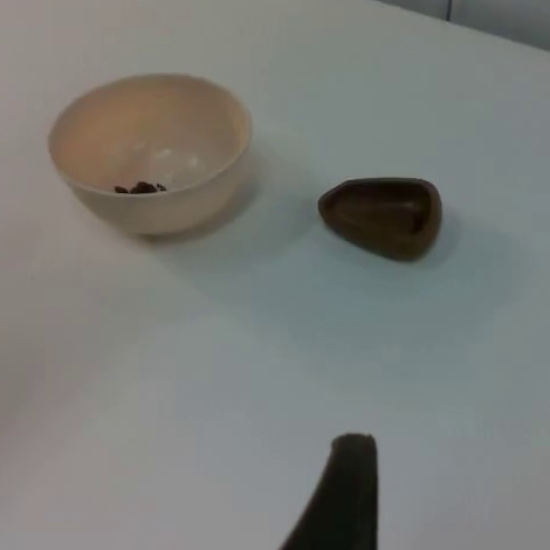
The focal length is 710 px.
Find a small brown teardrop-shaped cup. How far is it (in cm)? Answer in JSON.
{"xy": [386, 215], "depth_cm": 55.6}
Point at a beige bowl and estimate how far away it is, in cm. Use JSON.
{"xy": [173, 131], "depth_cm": 59.0}
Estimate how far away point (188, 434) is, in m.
0.43
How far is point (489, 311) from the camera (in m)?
0.50
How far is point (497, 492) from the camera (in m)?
0.41
